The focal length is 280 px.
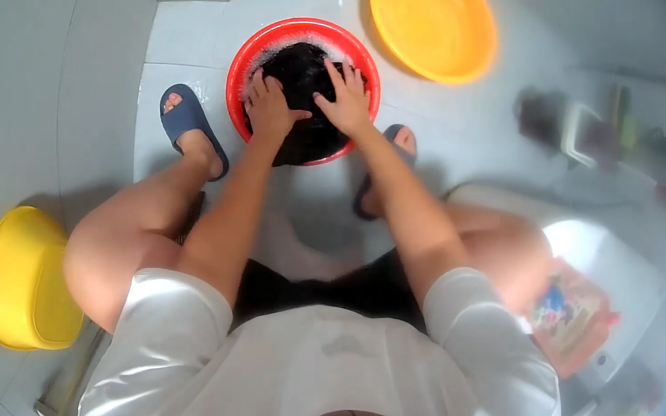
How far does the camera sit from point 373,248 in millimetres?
864

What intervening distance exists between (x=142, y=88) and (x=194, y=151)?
0.30m

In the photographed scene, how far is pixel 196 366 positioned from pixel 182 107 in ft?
2.14

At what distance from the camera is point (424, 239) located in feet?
1.21

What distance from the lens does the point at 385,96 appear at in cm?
75.5

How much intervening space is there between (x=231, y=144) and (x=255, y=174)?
42.0 centimetres

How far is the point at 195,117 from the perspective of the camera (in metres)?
0.65

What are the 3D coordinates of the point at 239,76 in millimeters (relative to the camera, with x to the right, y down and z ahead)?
(-219, -319, 587)

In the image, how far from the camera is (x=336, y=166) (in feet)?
2.63

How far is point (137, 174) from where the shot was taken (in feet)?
2.21

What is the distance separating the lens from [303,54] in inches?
23.11

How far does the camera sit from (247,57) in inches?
22.42

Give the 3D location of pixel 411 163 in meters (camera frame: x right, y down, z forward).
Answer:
(0.227, -0.127, 0.767)

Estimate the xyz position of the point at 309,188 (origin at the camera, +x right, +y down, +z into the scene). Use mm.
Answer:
(-65, -54, 768)

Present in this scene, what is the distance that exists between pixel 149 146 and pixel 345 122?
550 millimetres

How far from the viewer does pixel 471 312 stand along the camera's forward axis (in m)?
0.26
